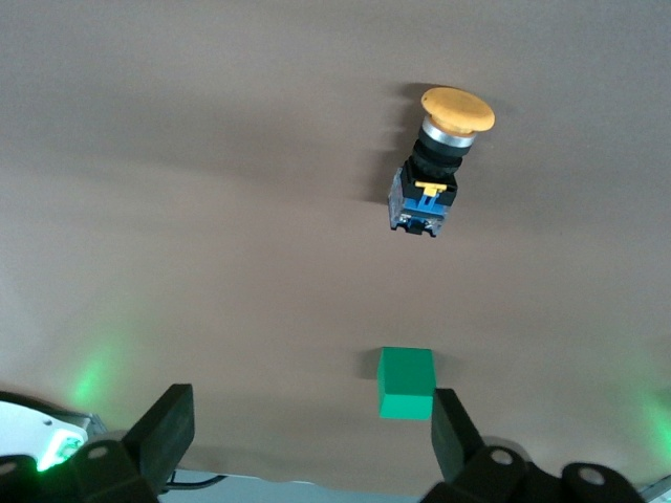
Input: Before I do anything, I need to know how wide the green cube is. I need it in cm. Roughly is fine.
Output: 5
